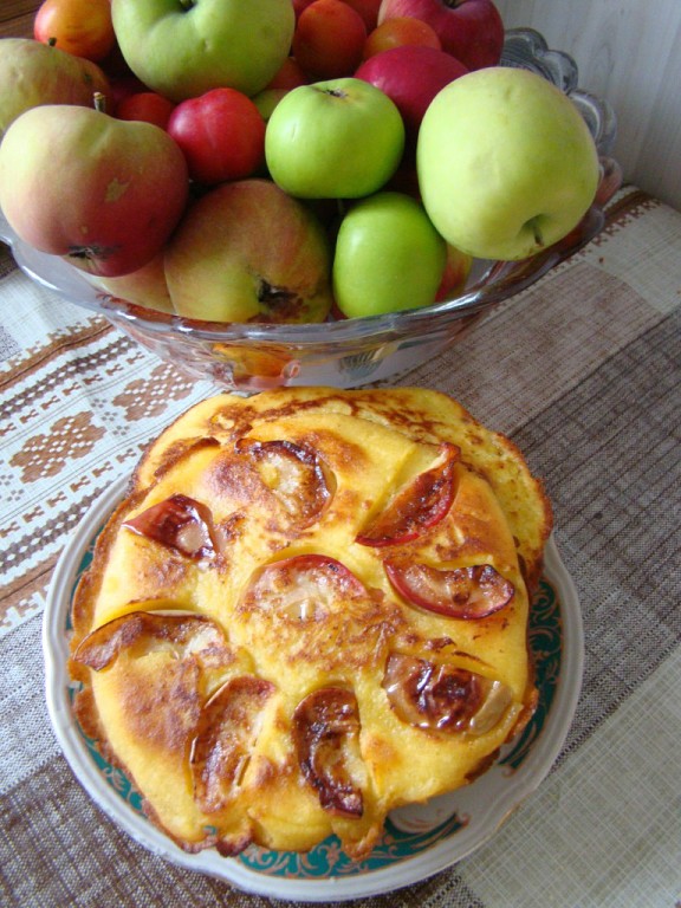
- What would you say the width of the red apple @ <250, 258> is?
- 2.8 inches.
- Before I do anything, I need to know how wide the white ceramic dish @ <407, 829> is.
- 7.8 inches.
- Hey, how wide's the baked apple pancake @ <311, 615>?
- 7.3 inches.
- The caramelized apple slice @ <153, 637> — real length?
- 2.3 inches.
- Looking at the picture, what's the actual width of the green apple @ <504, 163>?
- 3.1 inches.
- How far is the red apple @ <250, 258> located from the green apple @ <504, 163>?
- 4.6 inches.
